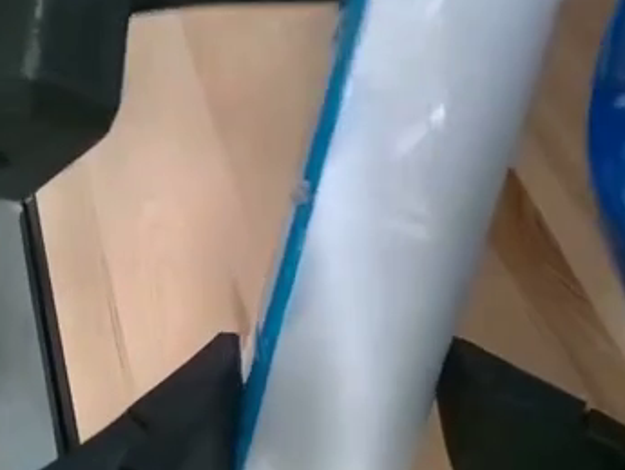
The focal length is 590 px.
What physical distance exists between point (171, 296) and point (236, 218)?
0.154 ft

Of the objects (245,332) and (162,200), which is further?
(162,200)

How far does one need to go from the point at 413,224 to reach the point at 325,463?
0.134ft

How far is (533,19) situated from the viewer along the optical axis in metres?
0.092

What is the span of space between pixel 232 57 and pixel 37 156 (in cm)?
15.3

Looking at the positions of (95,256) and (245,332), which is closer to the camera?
(245,332)

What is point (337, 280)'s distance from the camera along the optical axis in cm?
9.0

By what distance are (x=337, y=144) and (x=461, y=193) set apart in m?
0.021

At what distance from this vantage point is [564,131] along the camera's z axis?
0.490 feet

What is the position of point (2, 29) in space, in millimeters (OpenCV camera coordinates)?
(-43, -28, 80)

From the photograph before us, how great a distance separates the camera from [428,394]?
97 millimetres

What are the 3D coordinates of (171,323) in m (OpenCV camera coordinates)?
(-0.058, 0.036, 0.237)

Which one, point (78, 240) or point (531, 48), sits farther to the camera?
point (78, 240)

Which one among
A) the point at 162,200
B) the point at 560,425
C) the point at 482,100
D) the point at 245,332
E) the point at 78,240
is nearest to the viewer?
the point at 560,425

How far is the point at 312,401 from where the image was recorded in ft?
0.301

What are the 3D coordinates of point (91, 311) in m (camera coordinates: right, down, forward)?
(-0.106, 0.037, 0.276)

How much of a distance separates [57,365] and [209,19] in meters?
0.183

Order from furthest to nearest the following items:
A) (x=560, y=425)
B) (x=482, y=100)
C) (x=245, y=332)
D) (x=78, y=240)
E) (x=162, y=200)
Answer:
(x=78, y=240) → (x=162, y=200) → (x=245, y=332) → (x=482, y=100) → (x=560, y=425)

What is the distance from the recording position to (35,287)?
1.031 ft

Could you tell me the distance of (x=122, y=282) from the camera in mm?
262

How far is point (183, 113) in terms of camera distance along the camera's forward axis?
252 mm

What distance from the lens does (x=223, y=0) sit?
15.8 cm

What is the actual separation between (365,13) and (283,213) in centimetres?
11.9
